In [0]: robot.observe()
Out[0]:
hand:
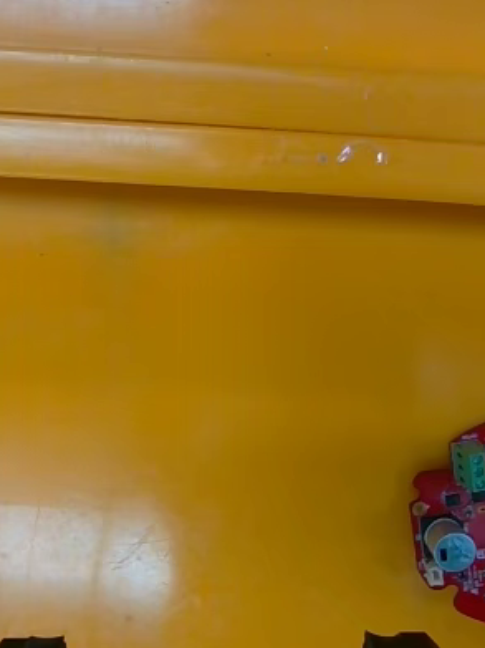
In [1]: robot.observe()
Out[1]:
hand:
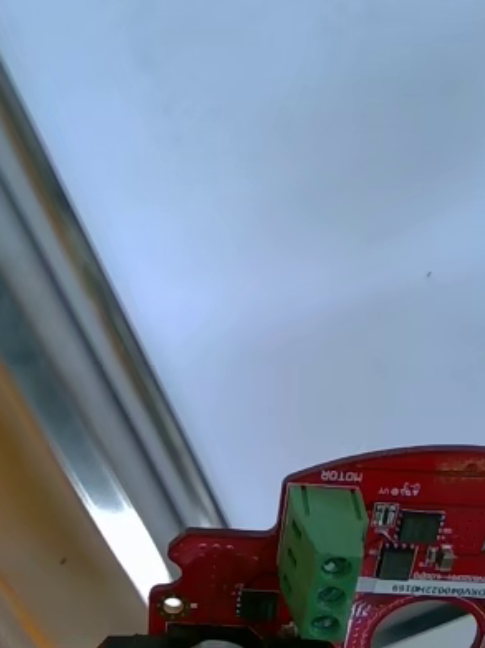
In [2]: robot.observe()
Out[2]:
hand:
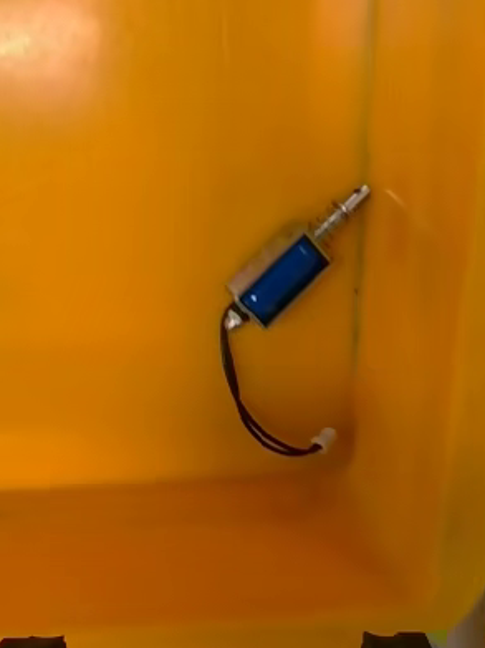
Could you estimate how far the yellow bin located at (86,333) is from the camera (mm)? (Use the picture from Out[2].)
208
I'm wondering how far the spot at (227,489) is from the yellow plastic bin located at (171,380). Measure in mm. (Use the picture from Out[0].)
53
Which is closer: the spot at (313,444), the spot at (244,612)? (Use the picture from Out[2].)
spot at (244,612)
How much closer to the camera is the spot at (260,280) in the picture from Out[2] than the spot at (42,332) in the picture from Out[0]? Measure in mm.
49
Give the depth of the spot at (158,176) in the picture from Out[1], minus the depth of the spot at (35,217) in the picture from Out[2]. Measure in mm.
-35
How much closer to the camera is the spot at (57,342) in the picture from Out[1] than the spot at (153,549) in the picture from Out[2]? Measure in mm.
36
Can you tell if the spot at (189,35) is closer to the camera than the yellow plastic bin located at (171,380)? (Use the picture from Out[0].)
Yes
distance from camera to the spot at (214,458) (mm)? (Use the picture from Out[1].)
194
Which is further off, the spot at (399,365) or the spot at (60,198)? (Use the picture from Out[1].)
spot at (399,365)
